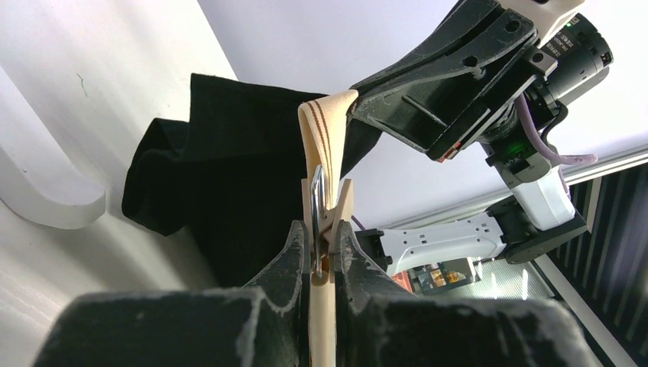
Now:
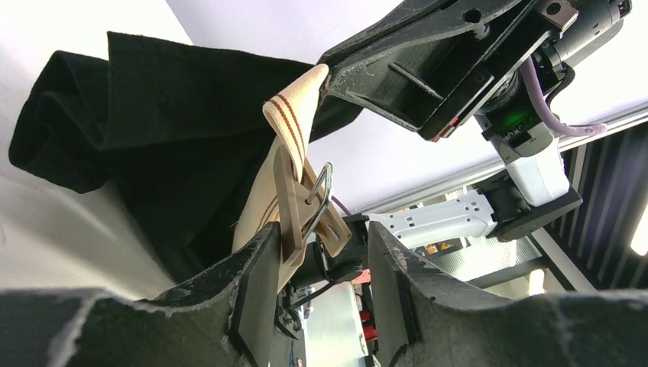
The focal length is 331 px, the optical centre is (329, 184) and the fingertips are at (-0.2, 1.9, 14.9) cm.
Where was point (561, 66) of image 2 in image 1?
[555, 104]
